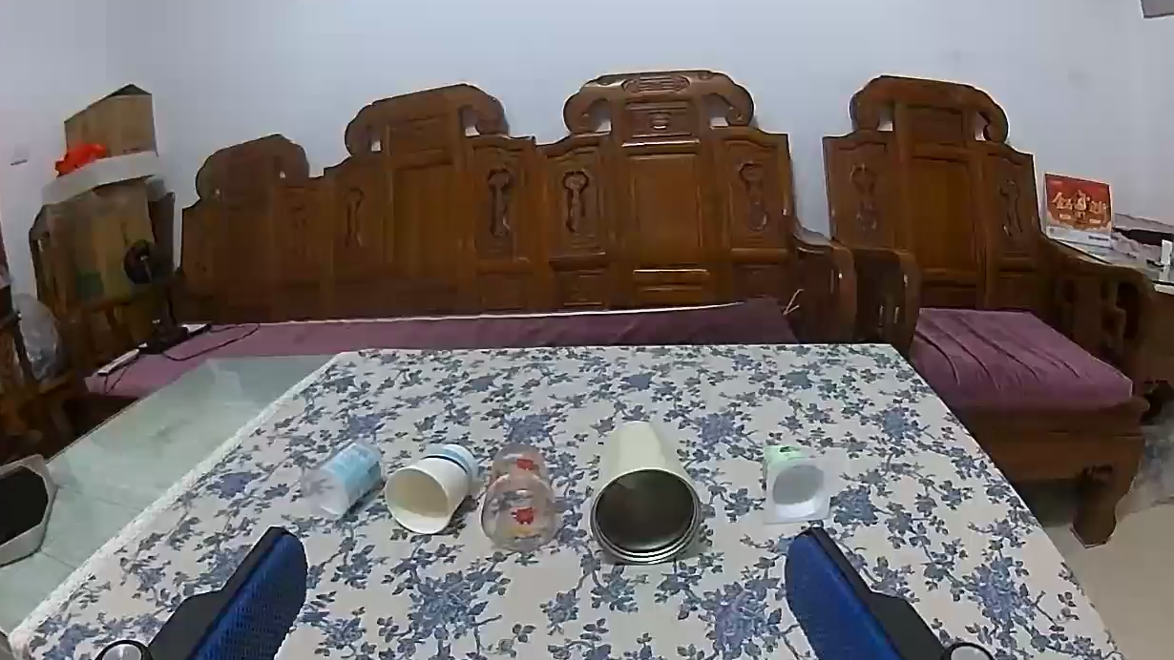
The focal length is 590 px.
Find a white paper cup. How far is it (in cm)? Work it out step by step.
Position in the image: (424, 492)
Edges: (402, 524), (456, 445)
Size in the image = √((456 − 402)² + (524 − 445)²) = 96 px
Real size ≈ 9.5 cm
Distance from the camera = focal length × real size / size in the image = 590 × 9.5 / 96 = 58.4 cm
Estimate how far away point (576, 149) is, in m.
1.568
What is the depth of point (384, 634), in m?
0.413
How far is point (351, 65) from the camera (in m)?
1.654
